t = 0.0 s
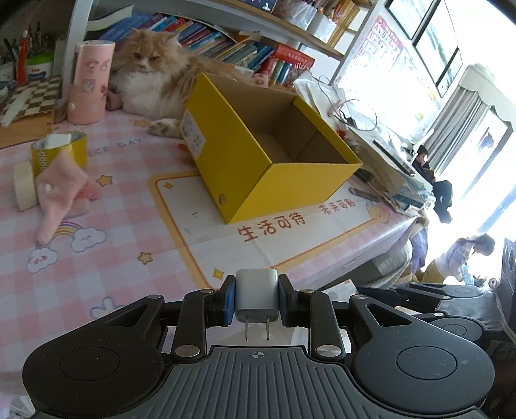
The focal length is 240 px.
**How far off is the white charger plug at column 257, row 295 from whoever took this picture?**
Roughly 12.7 cm

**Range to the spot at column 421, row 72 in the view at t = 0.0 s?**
Roughly 159.1 cm

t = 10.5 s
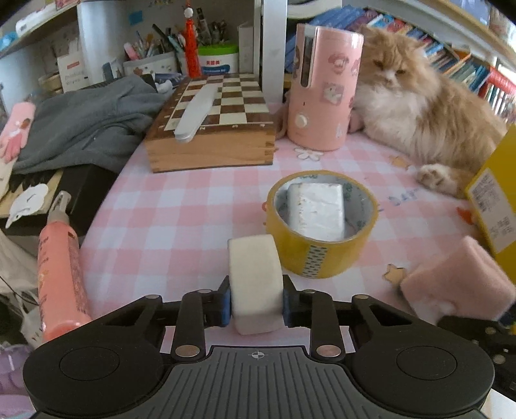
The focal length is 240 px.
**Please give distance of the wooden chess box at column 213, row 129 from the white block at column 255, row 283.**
Roughly 18.4 cm

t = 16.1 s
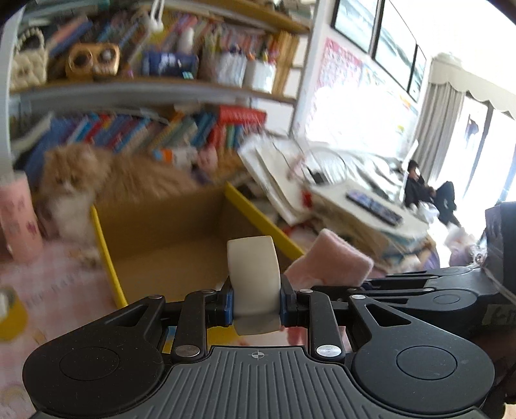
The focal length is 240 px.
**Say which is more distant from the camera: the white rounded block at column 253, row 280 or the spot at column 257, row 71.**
The spot at column 257, row 71

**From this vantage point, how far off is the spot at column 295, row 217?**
Roughly 60.4 cm

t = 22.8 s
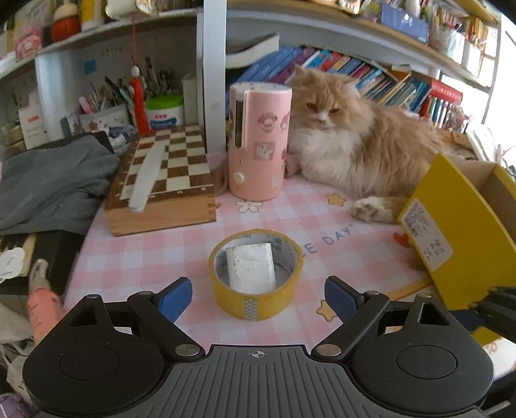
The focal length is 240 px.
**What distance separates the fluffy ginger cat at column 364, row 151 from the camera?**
Roughly 36.8 cm

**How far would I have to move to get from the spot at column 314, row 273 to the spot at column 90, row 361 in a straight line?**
Roughly 24.4 cm

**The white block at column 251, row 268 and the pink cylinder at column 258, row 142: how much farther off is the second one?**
Roughly 7.8 cm

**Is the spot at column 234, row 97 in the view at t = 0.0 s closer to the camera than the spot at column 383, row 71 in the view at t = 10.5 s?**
No

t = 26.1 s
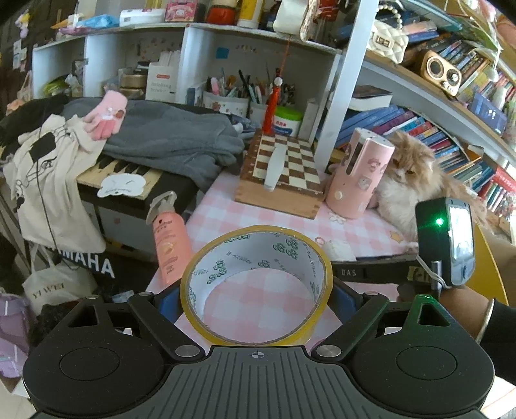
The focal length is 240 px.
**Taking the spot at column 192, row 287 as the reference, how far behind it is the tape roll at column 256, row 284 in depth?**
Roughly 16.9 cm

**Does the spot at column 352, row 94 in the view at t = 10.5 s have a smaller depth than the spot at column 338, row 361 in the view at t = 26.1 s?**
No

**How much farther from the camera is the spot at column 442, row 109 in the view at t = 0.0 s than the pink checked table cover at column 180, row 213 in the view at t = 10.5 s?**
224.5 cm

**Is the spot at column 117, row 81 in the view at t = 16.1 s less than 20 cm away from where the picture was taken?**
No

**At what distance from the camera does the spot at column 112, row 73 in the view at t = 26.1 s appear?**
Roughly 66.9 cm

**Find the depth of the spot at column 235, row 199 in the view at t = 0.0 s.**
Roughly 30.2 cm

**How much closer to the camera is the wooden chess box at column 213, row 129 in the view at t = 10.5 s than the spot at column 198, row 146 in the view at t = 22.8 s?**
14.9 cm

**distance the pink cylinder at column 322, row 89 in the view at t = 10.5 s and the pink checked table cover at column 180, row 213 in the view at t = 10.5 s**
Roughly 20.8 cm

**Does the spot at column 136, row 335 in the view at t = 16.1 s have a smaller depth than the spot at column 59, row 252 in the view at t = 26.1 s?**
Yes

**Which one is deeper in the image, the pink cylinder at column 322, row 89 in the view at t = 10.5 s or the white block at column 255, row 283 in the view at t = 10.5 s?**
The pink cylinder

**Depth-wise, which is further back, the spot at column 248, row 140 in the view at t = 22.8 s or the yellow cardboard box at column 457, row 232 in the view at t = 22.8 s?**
The spot at column 248, row 140 in the view at t = 22.8 s

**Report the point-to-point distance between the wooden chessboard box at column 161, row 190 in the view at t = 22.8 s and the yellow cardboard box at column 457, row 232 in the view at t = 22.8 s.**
Roughly 35.7 cm

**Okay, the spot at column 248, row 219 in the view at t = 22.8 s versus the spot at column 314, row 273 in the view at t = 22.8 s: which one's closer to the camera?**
The spot at column 314, row 273 in the view at t = 22.8 s

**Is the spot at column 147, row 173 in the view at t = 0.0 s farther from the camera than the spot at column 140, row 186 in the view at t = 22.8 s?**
Yes

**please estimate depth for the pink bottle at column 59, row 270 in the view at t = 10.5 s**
Roughly 13.2 cm

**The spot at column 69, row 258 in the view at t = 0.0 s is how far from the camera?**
Roughly 19.5 cm

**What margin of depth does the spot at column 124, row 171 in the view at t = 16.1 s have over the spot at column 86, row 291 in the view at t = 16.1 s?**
Roughly 12.8 cm

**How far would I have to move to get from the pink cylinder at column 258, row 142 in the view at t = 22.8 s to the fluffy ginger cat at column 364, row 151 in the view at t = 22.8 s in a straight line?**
Roughly 19.4 cm

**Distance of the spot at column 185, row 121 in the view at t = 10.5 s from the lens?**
Roughly 23.7 cm

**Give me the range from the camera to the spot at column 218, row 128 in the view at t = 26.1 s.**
Roughly 45.8 cm

